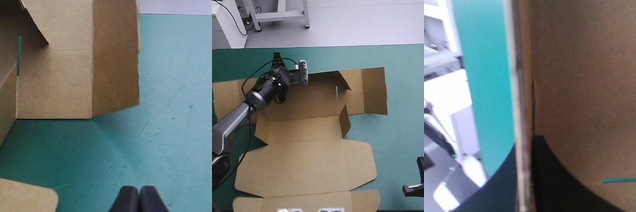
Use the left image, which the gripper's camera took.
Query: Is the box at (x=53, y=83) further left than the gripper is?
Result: Yes
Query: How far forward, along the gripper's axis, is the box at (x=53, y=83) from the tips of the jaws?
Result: About 32.9 cm, forward only.
